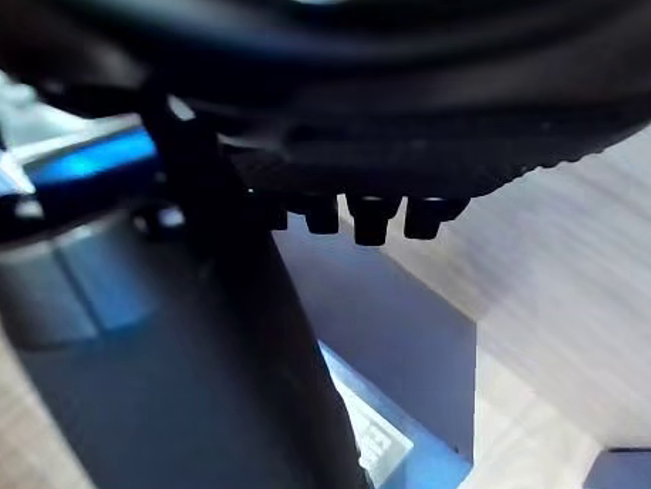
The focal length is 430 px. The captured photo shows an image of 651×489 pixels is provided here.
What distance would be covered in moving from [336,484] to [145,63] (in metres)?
0.06

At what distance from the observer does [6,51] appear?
5.2 cm

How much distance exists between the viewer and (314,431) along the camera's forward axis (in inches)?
2.46

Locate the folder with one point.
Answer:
(393, 347)

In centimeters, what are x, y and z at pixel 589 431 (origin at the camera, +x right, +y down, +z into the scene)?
(23.1, 16.3, 34.5)

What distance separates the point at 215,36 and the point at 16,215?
0.101ft

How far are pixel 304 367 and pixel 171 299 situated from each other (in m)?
0.02

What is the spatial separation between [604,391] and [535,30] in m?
0.34

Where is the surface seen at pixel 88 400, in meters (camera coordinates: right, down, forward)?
(-0.029, 0.019, 0.055)

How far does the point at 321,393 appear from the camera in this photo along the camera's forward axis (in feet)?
0.21

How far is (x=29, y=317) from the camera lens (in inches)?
2.01

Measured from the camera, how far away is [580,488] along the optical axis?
31.5 centimetres

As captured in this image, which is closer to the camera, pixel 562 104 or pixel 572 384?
pixel 562 104

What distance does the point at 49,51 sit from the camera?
52mm

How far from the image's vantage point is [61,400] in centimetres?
5.5

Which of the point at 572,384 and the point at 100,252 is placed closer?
the point at 100,252

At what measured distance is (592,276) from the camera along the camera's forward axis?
22.4 centimetres
